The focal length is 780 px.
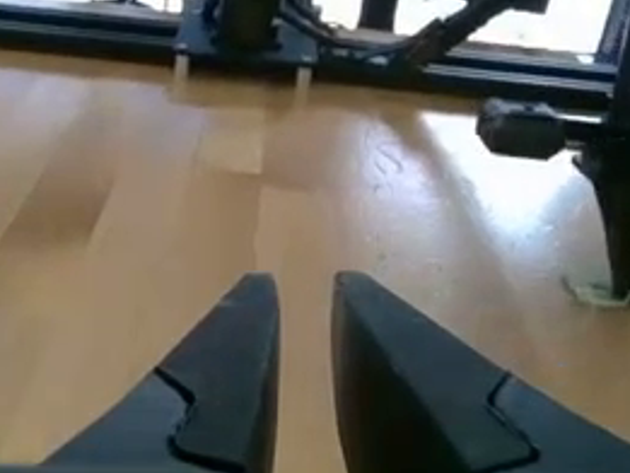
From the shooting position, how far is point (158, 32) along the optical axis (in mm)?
669

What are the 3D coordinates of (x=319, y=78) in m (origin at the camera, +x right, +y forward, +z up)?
(0.002, 0.658, 0.134)

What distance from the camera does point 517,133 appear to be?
41.4 centimetres

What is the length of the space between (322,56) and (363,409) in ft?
1.93

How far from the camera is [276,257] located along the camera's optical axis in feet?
1.41

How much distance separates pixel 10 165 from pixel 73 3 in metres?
0.29

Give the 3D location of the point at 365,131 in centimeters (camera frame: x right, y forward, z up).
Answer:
(3.6, 58.9, 7.9)

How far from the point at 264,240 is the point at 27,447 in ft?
0.62

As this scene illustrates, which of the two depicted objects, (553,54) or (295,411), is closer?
(295,411)

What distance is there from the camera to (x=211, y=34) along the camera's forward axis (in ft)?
2.14

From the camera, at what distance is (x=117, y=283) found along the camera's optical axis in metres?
0.38

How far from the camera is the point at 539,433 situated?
0.07 meters

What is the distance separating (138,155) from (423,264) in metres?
0.20

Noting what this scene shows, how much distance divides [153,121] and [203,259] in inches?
6.73

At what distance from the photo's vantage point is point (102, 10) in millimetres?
692

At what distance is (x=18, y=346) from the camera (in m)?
0.34

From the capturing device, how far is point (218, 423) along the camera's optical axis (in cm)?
6.5

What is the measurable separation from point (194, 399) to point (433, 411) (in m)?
0.02

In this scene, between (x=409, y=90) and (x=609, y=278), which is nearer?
(x=609, y=278)

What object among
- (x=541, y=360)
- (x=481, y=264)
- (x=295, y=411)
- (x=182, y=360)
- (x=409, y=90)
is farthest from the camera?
(x=409, y=90)

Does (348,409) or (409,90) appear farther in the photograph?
(409,90)

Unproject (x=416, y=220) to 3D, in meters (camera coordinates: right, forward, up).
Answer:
(0.059, 0.489, 0.010)

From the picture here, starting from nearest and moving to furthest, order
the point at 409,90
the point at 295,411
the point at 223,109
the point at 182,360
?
the point at 182,360, the point at 295,411, the point at 223,109, the point at 409,90
